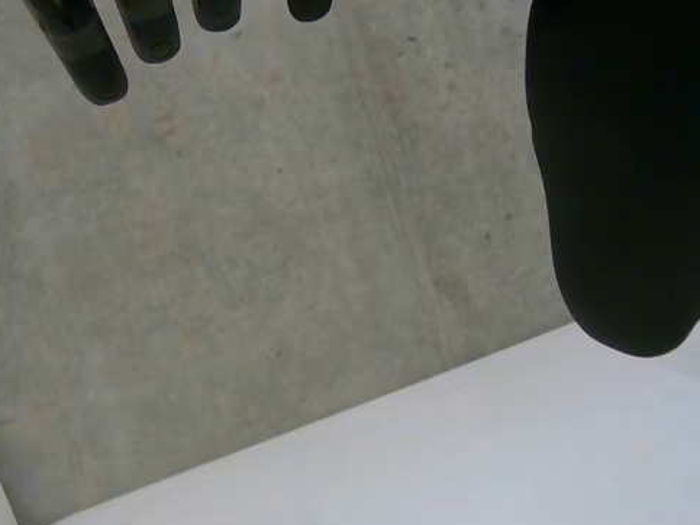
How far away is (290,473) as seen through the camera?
0.63 metres

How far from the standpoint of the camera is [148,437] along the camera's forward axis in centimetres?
70.2

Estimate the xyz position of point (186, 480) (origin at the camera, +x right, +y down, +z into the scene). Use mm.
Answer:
(-197, 262, 686)

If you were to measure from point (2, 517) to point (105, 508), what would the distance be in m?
0.11

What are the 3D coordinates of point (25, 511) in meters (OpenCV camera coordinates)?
(-0.391, 0.300, 0.680)

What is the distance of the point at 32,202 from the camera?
2.122ft

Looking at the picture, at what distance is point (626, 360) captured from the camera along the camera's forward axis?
0.63m

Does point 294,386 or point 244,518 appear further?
point 294,386

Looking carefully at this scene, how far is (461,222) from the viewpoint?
75.1cm

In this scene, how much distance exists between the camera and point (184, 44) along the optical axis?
66.0cm

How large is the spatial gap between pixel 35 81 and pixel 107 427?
41.9 cm

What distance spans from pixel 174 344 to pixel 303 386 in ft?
0.56

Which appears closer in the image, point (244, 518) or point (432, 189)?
point (244, 518)

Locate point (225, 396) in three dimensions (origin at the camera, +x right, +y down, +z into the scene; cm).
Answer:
(-15.6, 16.8, 71.5)

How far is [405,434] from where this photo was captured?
0.63 m

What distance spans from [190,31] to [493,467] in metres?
0.58

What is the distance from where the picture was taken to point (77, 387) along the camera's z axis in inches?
26.74

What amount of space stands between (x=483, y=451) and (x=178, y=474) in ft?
1.26

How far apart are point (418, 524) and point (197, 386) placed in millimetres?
341

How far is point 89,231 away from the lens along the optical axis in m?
0.66
